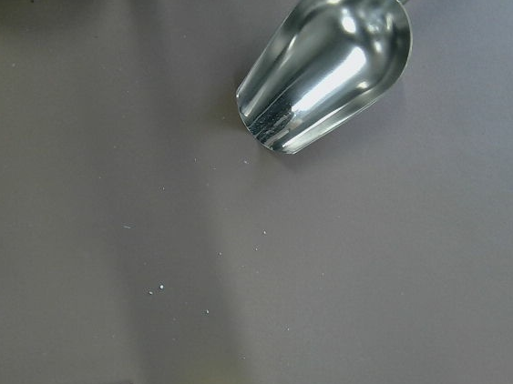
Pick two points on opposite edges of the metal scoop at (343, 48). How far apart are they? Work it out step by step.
Actual span ≈ 9.4 cm
Edge pixels: (297, 2), (385, 90)
Span in pixels = sqrt((385 - 297)^2 + (90 - 2)^2) = 124 px
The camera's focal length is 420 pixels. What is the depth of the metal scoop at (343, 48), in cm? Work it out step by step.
Depth = focal length * actual span / span in pixels = 420 * 9.4 / 124 = 31.8 cm
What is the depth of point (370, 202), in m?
0.357
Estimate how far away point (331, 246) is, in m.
0.360
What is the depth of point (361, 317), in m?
0.360
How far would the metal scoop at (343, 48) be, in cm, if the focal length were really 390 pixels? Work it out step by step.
Depth = focal length * actual span / span in pixels = 390 * 9.4 / 124 = 29.6 cm
